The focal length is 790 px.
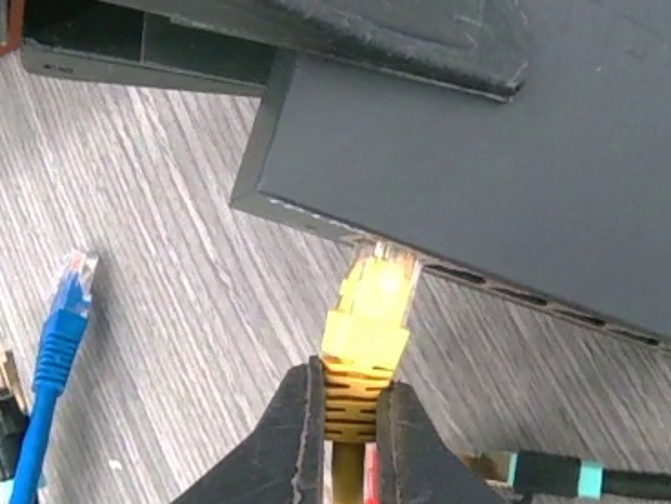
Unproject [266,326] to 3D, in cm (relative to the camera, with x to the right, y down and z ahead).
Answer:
(-2.0, 2.2, 22.8)

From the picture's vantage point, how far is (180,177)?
0.816 feet

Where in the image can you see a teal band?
(590, 481)

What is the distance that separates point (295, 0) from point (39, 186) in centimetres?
17.3

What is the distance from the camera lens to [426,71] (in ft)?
0.419

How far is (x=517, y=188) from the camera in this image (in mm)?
138

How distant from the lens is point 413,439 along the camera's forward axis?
4.18 inches

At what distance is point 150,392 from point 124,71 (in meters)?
0.113

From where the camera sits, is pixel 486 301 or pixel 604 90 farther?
pixel 486 301

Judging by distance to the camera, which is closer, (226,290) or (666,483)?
(666,483)

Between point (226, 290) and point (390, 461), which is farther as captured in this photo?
point (226, 290)

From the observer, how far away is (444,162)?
134 mm

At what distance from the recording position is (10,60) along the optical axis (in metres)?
0.275

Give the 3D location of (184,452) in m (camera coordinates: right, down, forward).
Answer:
(-0.043, 0.057, 0.223)

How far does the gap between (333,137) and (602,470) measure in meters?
0.118

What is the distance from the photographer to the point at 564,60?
0.465 feet

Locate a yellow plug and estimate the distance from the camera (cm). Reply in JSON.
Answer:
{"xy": [368, 322], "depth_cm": 13.8}

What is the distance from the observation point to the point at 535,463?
194 mm

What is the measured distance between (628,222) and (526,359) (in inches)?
2.93
